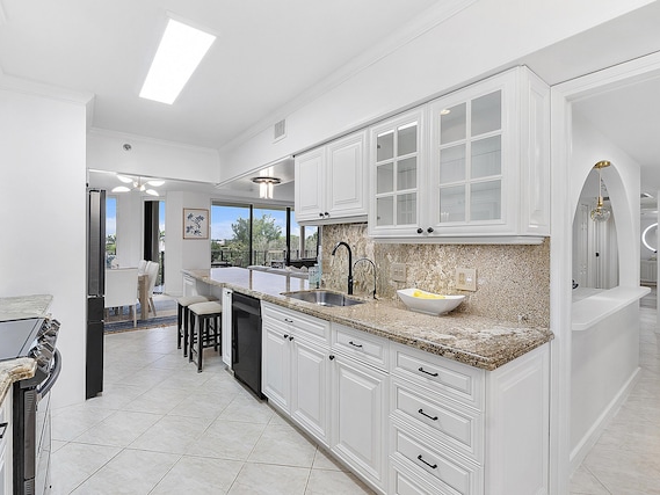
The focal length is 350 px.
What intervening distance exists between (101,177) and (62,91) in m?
2.24

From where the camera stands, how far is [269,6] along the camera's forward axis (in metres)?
1.91

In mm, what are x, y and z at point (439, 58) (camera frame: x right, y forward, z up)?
(590, 1906, 1022)

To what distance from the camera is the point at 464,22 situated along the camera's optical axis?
179cm

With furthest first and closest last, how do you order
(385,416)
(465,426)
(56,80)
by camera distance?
(56,80) → (385,416) → (465,426)

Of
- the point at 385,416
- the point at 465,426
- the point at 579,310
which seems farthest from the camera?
the point at 579,310

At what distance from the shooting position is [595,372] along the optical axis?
96.3 inches

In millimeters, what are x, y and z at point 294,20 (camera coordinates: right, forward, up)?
(-206, 2034, 1308)

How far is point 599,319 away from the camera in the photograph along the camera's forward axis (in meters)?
2.07

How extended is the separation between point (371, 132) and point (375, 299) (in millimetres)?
1202

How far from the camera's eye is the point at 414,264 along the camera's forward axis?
2520mm

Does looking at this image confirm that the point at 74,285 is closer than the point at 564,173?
No

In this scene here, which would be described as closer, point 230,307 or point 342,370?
point 342,370

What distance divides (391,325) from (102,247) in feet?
8.69

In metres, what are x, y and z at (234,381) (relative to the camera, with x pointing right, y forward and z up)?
(-0.90, 3.36, -1.28)

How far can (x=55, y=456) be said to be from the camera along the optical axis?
2208 mm

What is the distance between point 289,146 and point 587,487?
127 inches

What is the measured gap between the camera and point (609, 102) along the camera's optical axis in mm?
2015

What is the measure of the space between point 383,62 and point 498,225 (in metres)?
1.31

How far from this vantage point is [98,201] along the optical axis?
10.0ft

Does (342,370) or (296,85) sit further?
(296,85)

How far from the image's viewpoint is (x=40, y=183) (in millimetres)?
2813

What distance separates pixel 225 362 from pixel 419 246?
229cm
